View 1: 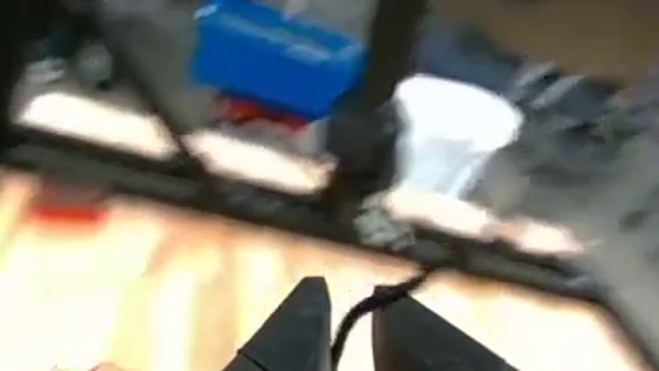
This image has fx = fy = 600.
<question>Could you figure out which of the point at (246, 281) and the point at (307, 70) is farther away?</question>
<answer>It's the point at (307, 70).</answer>
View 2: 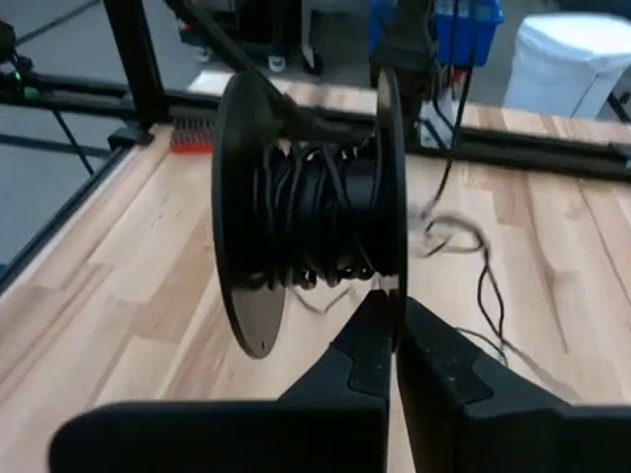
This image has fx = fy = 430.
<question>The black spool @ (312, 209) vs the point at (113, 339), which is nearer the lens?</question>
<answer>The black spool @ (312, 209), by the look of it.</answer>
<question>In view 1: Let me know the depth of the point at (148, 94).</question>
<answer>Roughly 0.540 metres from the viewpoint.</answer>
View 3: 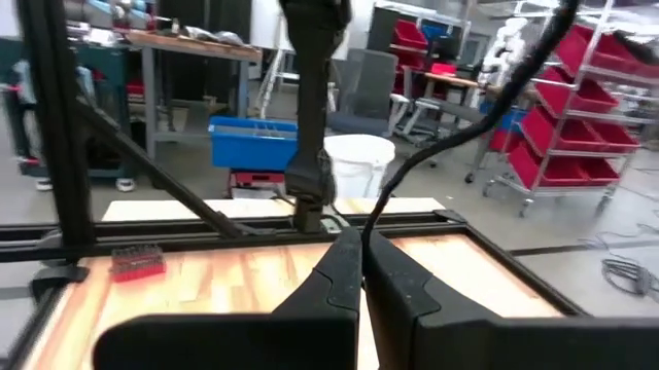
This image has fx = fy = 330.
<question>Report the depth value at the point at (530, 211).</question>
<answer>Depth: 2.944 metres.</answer>
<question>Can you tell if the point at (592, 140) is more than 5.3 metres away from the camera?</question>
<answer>No</answer>
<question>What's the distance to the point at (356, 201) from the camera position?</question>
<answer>Roughly 0.815 metres.</answer>
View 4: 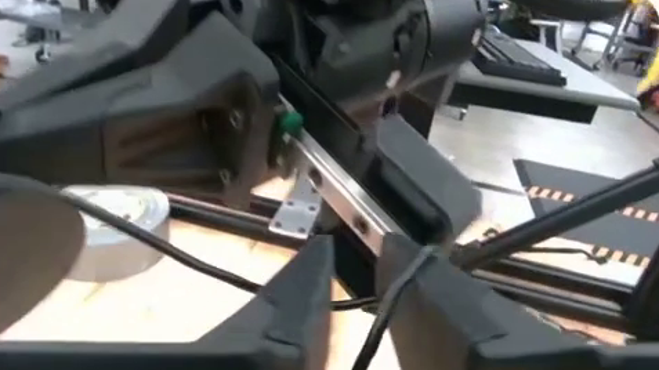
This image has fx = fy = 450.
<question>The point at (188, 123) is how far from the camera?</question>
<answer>Close to 0.129 metres.</answer>
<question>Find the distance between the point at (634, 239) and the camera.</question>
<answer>The depth is 2.227 metres.</answer>
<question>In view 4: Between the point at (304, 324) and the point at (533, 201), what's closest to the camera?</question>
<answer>The point at (304, 324) is nearer the lens.</answer>
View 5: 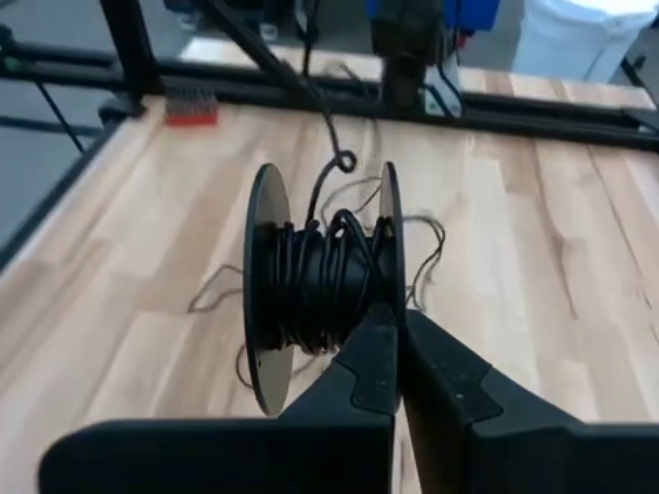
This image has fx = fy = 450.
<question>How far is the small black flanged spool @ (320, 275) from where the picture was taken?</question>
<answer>0.122 metres or so.</answer>
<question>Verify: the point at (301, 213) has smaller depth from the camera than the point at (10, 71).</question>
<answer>Yes</answer>
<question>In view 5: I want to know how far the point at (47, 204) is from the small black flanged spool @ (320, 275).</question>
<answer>Straight line: 0.478 metres.</answer>
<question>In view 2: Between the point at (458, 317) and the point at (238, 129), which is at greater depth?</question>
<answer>The more distant is the point at (458, 317).</answer>
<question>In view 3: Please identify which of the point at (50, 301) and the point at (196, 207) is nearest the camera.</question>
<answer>the point at (50, 301)</answer>
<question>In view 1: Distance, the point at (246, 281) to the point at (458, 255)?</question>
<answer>About 0.279 metres, straight-line.</answer>
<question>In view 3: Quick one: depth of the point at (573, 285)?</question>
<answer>About 1.982 metres.</answer>
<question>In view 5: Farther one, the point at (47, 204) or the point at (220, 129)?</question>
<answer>The point at (220, 129) is the more distant one.</answer>
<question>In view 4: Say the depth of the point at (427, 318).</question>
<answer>I'd estimate 0.077 metres.</answer>
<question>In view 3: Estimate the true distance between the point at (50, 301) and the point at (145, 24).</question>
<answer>That's roughly 2.940 metres.</answer>
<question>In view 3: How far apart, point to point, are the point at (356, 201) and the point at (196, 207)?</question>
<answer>Around 0.403 metres.</answer>
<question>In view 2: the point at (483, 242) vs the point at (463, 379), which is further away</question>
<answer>Farther: the point at (483, 242)</answer>
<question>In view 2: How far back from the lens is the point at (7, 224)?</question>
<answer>Depth: 1.551 metres.</answer>
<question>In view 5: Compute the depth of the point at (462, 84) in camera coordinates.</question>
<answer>The point at (462, 84) sits about 0.677 metres away.</answer>
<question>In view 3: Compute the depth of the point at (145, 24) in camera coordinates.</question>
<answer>Looks like 2.681 metres.</answer>
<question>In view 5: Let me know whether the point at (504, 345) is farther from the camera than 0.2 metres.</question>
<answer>Yes</answer>
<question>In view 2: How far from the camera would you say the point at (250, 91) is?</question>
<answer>About 0.124 metres.</answer>
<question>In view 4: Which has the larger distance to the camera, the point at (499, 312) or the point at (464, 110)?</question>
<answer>The point at (464, 110) sits farther back.</answer>
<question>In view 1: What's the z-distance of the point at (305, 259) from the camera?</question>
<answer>The depth is 0.616 metres.</answer>
